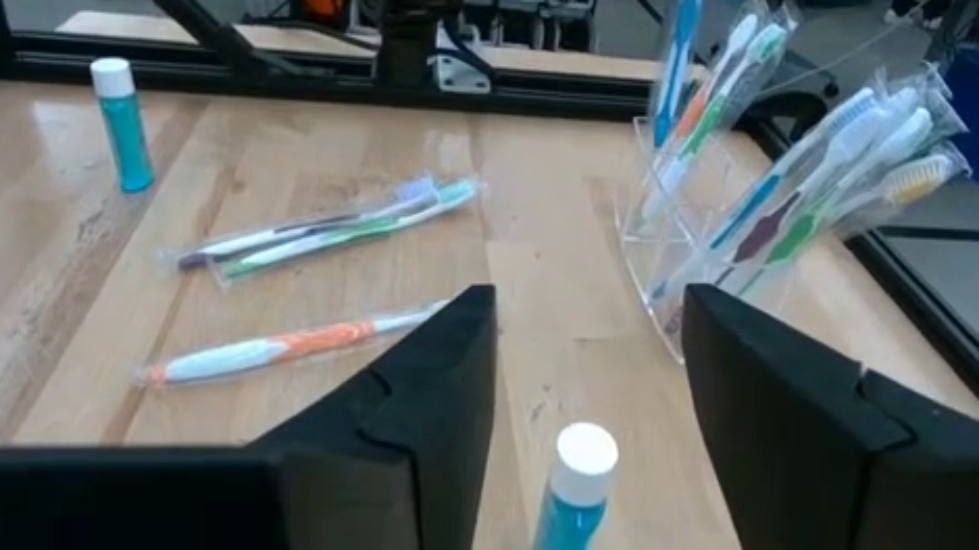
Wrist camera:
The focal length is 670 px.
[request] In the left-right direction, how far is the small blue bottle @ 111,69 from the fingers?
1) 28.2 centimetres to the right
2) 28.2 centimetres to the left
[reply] 2
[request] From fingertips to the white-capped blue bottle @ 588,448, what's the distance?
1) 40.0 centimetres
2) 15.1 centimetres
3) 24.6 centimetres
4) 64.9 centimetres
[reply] 2
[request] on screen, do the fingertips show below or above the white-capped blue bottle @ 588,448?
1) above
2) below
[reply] 1
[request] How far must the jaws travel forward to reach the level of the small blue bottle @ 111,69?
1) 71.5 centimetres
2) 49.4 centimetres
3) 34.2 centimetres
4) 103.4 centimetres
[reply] 3
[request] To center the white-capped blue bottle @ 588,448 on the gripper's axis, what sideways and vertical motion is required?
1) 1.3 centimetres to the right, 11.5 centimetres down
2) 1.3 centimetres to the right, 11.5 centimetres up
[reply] 1
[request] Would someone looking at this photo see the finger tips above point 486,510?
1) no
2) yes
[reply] 2
